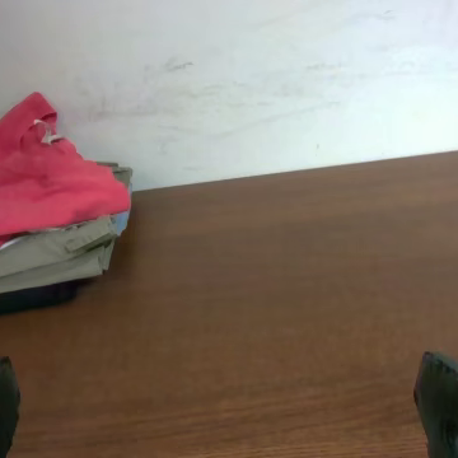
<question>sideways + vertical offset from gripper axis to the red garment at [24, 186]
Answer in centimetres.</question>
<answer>Left: 21.0 centimetres, down: 8.0 centimetres.</answer>
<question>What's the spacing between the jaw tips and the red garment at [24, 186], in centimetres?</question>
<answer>Roughly 41.3 centimetres.</answer>
